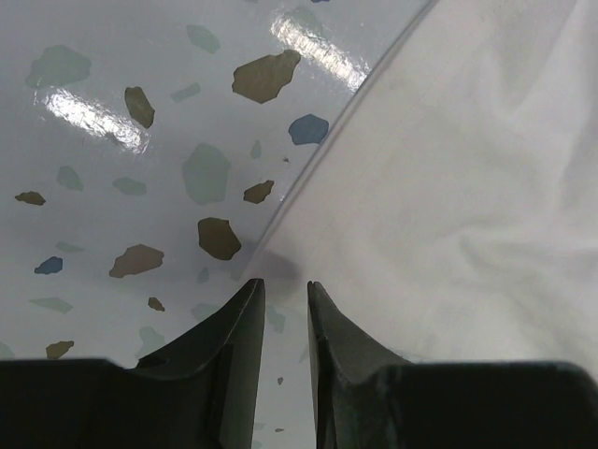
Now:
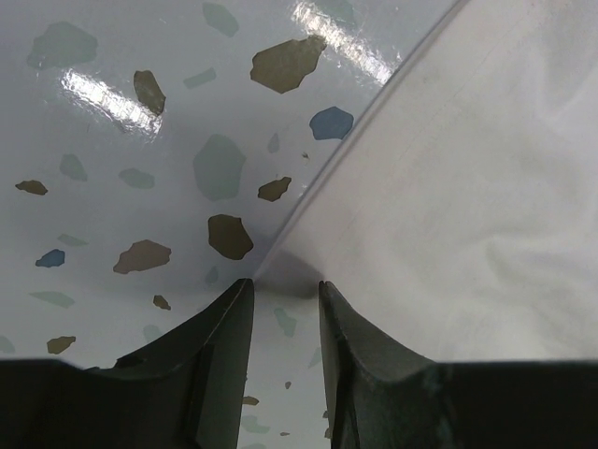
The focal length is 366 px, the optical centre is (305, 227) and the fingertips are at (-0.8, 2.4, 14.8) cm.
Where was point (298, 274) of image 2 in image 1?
[284, 272]
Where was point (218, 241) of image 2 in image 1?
[207, 243]
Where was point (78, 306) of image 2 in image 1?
[76, 311]
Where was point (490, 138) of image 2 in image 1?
[454, 138]
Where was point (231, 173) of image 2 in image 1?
[217, 178]
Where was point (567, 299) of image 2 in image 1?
[537, 285]
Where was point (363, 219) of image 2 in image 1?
[342, 217]
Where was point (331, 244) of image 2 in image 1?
[313, 242]
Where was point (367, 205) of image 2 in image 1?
[345, 204]
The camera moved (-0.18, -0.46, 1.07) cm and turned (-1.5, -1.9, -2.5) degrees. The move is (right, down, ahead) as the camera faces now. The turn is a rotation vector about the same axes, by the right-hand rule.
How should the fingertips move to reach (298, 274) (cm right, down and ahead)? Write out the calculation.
Match in image 1: (284, 272)
Lens distortion: small, but the shift is too small to rely on once the turn is undone
Depth ≈ 15.5 cm
Right of the camera = (x - centre x) × depth / focal length = (298 - 305) × 15.5 / 366 = -0.3 cm
Down from the camera = (y - centre y) × depth / focal length = (274 - 227) × 15.5 / 366 = 2.0 cm
Offset = (right, down, depth) - fingertips = (-0.3, 2.0, 15.5) - (-0.8, 2.4, 14.8) = (0.5, -0.4, 0.7) cm
If I closed now, would that point be between the fingertips? maybe
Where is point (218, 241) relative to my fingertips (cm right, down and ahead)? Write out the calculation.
Match in image 1: (207, 243)
Lens distortion: small
With the camera's turn undone = (207, 243) rotated by (1.5, 1.9, 2.5) degrees = (220, 229)
Parallax in y = 229 - 241 = -12 px
Pixels from centre = 229 - 227 = 2 px
Depth = (focal length × move down - pixels from centre × move ahead) / parallax = (366 × (-0.46) - 2 × 1.07) / (-12) = (-168.36 - 2.14) / (-12) = -170.5 / (-12) = 14.2 cm
Right of the camera = (x - centre x) × depth / focal length = (218 - 305) × 14.2 / 366 = -3.4 cm
Down from the camera = (y - centre y) × depth / focal length = (241 - 227) × 14.2 / 366 = 0.5 cm
Offset = (right, down, depth) - fingertips = (-3.4, 0.5, 14.2) - (-0.8, 2.4, 14.8) = (-2.6, -1.9, -0.6) cm
If I closed now, would that point be between the fingertips? maybe
